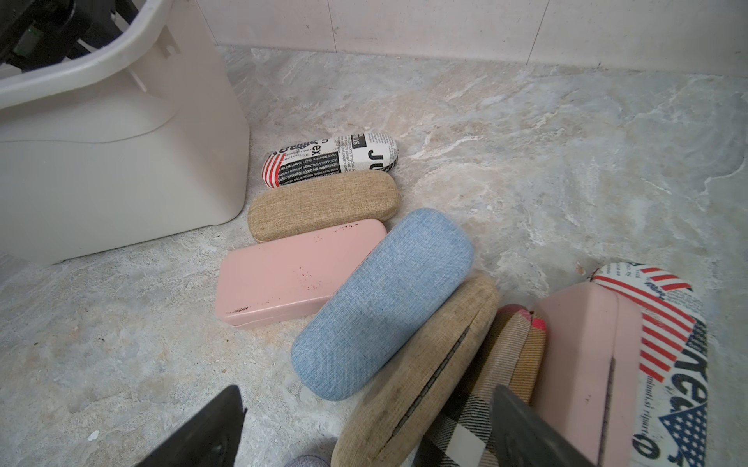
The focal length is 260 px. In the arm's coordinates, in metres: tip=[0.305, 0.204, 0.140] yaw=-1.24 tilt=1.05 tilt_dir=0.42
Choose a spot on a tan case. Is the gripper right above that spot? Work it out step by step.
Tan case: at (425, 363)
Going straight down, the gripper lands at: (381, 410)
Error right in the image ≈ 0.028 m
Error up in the image ≈ 0.022 m
Image right, in the arm's axes = (cos(yaw), sin(yaw)) = (cos(-1.24), sin(-1.24)) = (0.325, -0.946)
Image up, in the arm's axes = (-sin(yaw), cos(yaw)) = (0.946, 0.325)
Move = error right × image right + error up × image up = 0.028 × (0.325, -0.946) + 0.022 × (0.946, 0.325) = (0.030, -0.019) m
Goal = tip + move = (0.305, 0.204) + (0.030, -0.019) = (0.335, 0.185) m
Distance to move = √(0.030² + (-0.019)²) = 0.036 m
Lined up (within 0.02 m)? 0.036 ≥ 0.02, so no
